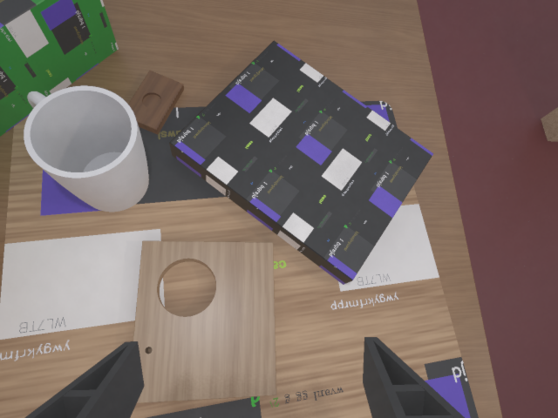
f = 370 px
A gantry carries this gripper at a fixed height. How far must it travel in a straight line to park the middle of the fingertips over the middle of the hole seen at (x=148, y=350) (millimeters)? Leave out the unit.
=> 65
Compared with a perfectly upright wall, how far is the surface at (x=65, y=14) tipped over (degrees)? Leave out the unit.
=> 0
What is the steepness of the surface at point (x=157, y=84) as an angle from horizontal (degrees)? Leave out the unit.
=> 0
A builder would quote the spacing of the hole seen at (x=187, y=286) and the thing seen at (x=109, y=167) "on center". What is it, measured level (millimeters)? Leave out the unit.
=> 130
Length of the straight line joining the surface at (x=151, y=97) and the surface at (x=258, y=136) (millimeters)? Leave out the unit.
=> 126
